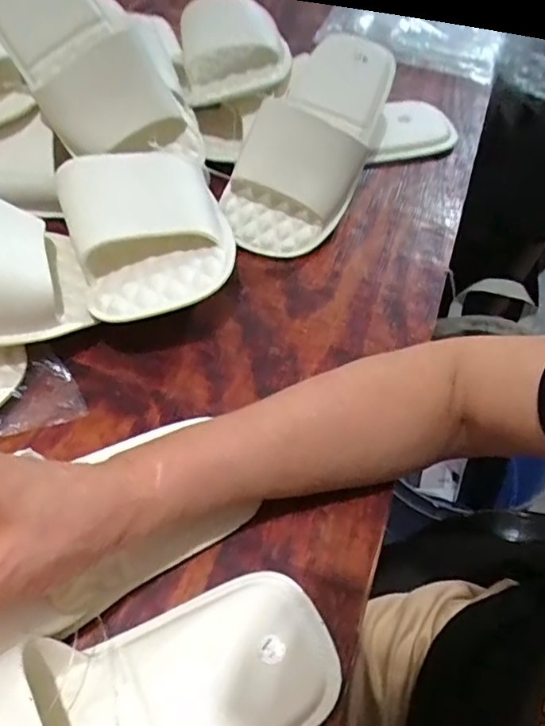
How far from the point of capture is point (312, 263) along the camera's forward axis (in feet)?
1.499

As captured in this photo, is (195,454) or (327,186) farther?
(327,186)

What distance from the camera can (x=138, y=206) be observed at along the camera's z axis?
0.406 metres

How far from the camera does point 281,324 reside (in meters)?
0.423

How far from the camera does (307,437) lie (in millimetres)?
298

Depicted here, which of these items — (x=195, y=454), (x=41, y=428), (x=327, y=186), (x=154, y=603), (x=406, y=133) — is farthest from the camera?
(x=406, y=133)

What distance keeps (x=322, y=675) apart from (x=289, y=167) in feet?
1.245

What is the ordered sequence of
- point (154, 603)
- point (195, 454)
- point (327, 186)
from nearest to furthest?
point (195, 454), point (154, 603), point (327, 186)

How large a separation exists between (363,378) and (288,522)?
0.315ft

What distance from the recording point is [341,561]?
0.326 meters

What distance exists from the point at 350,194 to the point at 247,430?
283 millimetres

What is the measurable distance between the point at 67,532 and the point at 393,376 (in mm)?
182

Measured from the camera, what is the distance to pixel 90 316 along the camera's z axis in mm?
382

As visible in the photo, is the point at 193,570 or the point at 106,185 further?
the point at 106,185

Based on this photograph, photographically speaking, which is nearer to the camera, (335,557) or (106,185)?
(335,557)

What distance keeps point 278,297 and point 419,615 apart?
281mm

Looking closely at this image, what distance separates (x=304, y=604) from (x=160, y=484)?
9.9 centimetres

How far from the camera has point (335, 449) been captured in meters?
0.304

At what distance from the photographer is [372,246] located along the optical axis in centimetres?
47.9

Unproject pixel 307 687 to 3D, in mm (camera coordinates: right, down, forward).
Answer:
(17, 153, 271)

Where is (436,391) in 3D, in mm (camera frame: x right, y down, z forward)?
(89, 15, 311)

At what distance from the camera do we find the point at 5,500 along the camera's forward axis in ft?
0.751

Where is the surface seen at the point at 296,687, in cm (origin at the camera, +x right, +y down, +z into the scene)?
(1.1, 15.3, 27.1)
